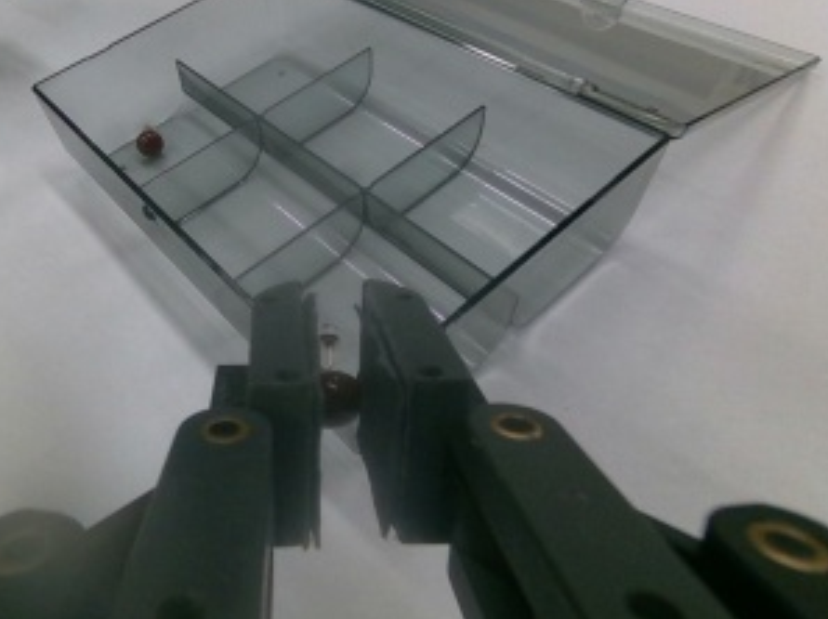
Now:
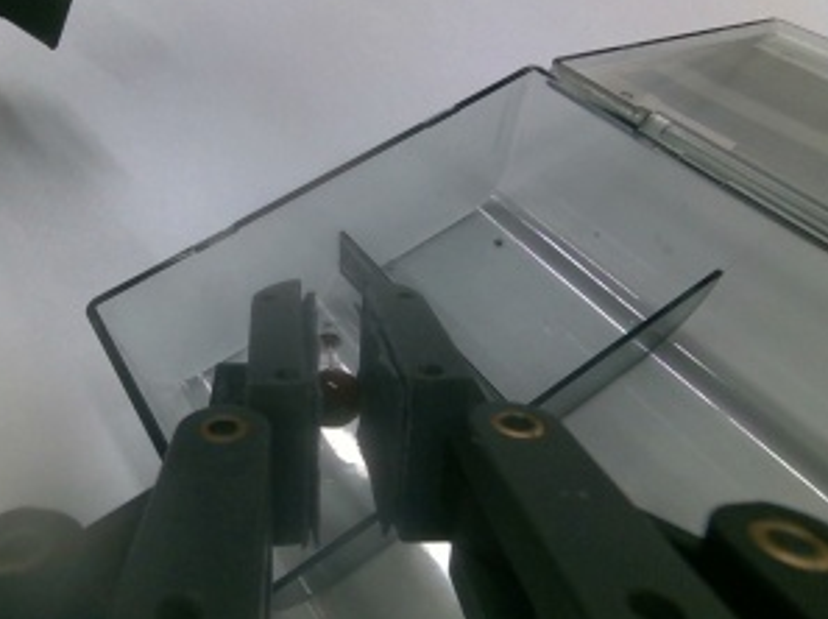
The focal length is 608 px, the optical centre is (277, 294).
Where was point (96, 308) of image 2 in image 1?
[38, 87]
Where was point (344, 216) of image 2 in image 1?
[174, 51]
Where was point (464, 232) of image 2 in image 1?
[264, 70]
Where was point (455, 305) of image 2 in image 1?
[256, 107]
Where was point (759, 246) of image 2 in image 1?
[382, 31]
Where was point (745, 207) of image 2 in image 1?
[368, 10]
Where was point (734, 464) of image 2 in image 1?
[391, 150]
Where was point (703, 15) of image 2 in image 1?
out of view
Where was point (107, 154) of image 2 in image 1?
[44, 64]
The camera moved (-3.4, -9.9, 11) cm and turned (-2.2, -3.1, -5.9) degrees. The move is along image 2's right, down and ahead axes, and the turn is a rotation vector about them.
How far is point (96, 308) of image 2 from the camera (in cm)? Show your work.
Match in image 1: (38, 87)
Lens distortion: small
With the camera's turn undone = (38, 87) rotated by (2.2, 3.1, 5.9) degrees = (95, 43)
Shift in y = 43 - 308 = -265 px
Pixels from centre = 43 - 294 = -251 px
Depth = (focal length * move down - pixels from centre * move ahead) / shift = (608 * (-9.9) - (-251) * 11) / (-265) = (-6019.2 - (-2761)) / (-265) = -3258.2 / (-265) = 12.3 cm
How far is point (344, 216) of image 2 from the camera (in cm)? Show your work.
Match in image 1: (174, 51)
Lens distortion: small
With the camera's turn undone = (174, 51) rotated by (2.2, 3.1, 5.9) degrees = (233, 17)
Shift in y = 17 - 216 = -199 px
Pixels from centre = 17 - 294 = -277 px
Depth = (focal length * move down - pixels from centre * move ahead) / shift = (608 * (-9.9) - (-277) * 11) / (-199) = (-6019.2 - (-3047)) / (-199) = -2972.2 / (-199) = 14.9 cm
